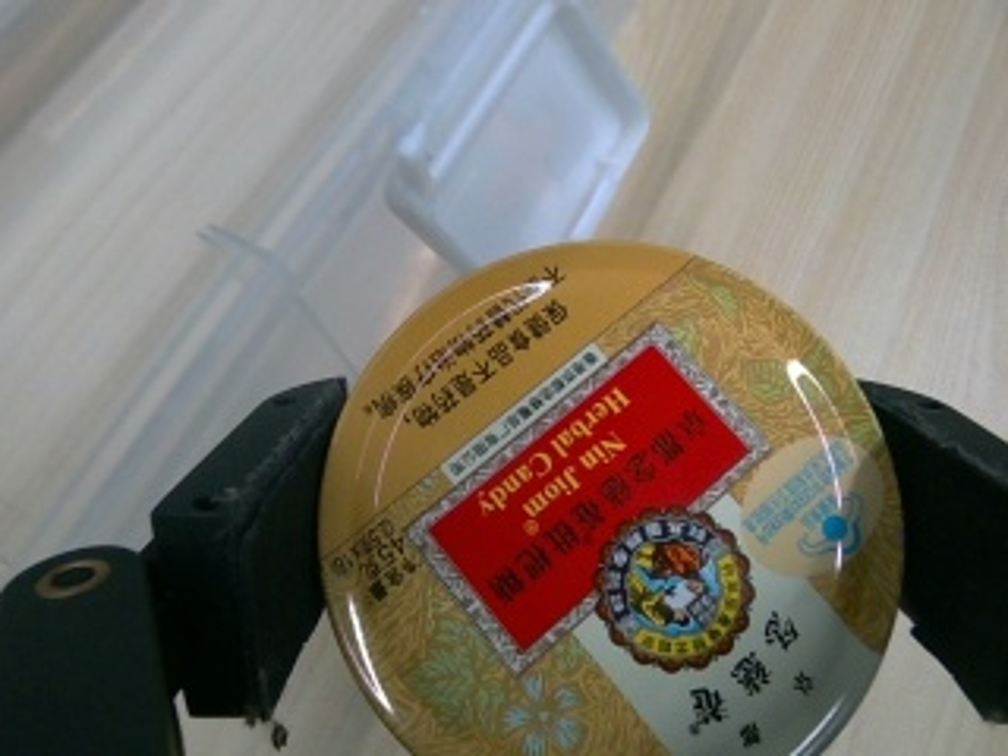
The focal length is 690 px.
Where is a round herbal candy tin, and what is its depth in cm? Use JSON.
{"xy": [612, 511], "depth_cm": 7.5}
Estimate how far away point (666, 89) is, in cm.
25.0
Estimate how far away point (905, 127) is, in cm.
24.4
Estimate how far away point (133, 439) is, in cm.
21.1
